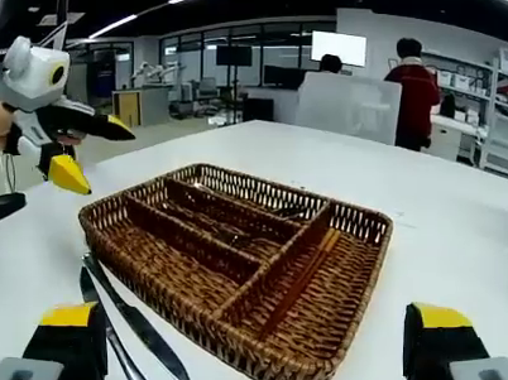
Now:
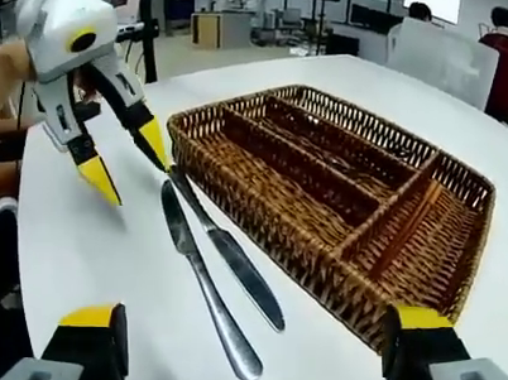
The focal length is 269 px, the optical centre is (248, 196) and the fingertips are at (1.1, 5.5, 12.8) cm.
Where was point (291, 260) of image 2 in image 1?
[186, 326]
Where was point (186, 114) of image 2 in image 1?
[94, 205]
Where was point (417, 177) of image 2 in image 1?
[303, 232]
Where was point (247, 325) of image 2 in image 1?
out of view
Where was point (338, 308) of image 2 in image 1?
[234, 361]
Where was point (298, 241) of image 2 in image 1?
[184, 309]
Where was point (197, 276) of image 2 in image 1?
[112, 346]
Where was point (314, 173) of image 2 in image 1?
[204, 247]
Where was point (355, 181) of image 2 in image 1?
[241, 248]
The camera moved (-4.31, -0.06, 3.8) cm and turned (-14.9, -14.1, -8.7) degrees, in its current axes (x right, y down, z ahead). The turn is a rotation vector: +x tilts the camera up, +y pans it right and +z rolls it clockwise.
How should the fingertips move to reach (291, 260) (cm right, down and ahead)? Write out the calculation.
Same point in image 1: (186, 326)
Lens distortion: too large to triangulate
Depth: about 19.9 cm
Right of the camera: about 3.3 cm
Down from the camera: about 4.9 cm
Offset = (right, down, depth) - fingertips = (3.3, 4.9, 19.9) - (1.1, 5.5, 12.8) = (2.2, -0.6, 7.1) cm
Would closing now pinch that exact spot? no
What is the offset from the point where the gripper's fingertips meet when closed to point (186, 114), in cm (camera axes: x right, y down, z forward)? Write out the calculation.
Same point in image 1: (94, 205)
Lens distortion: too large to triangulate
Depth: about 32.3 cm
Right of the camera: about -7.9 cm
Down from the camera: about -10.4 cm
Offset = (right, down, depth) - fingertips = (-7.9, -10.4, 32.3) - (1.1, 5.5, 12.8) = (-9.0, -15.9, 19.5) cm
Would closing now pinch that exact spot? no
